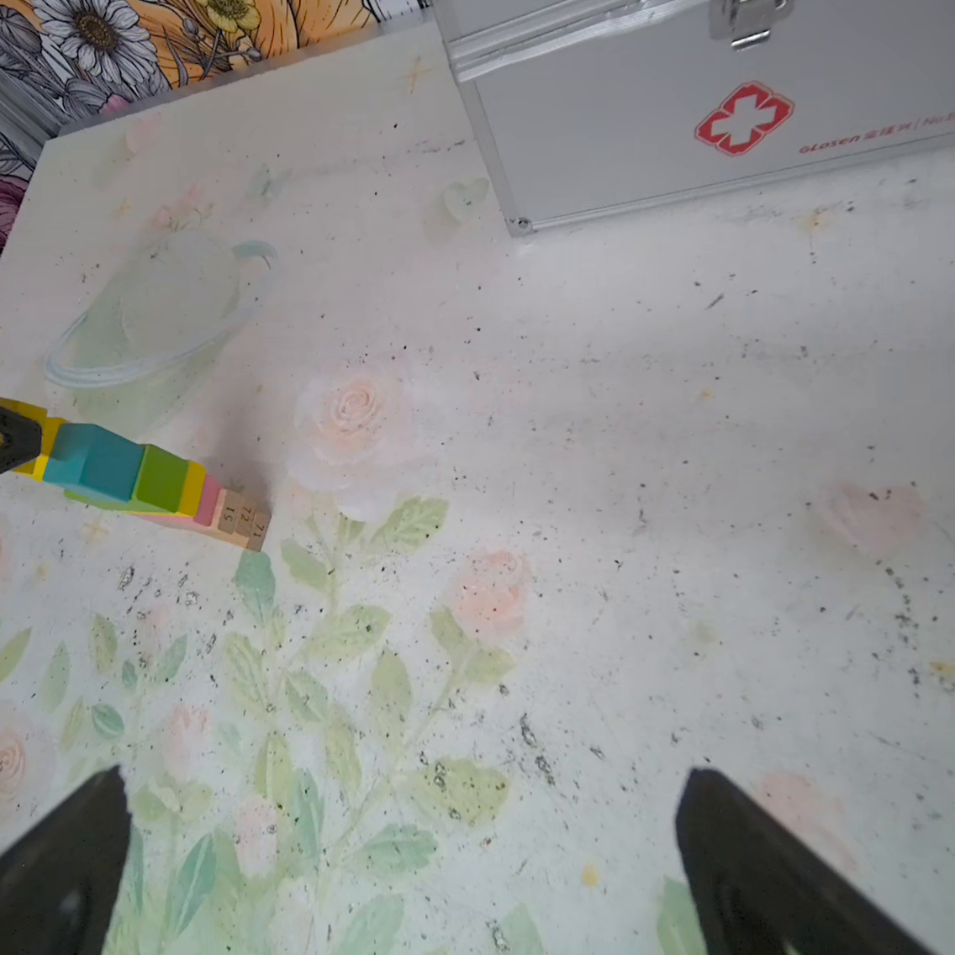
> Determine the displacement, expressed in the gripper frame, that brings the fingertips to the red cross emblem. Tell me briefly.
It's 17.0 cm to the right, 11.3 cm up and 25.1 cm forward.
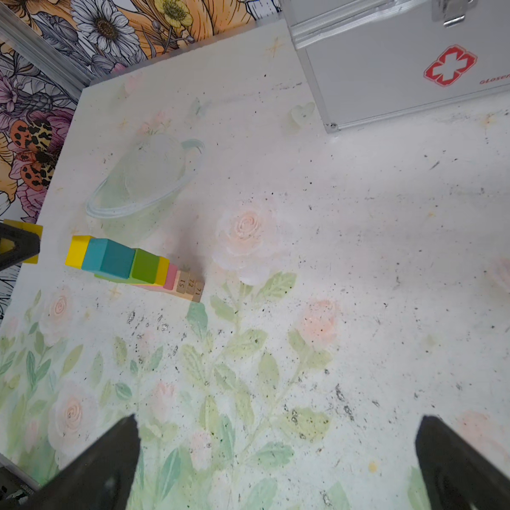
> Determine the displacement, expressed in the gripper frame, that brings the fingertips to the red cross emblem. Tell me briefly.
It's 16.1 cm to the right, 13.0 cm up and 23.9 cm forward.
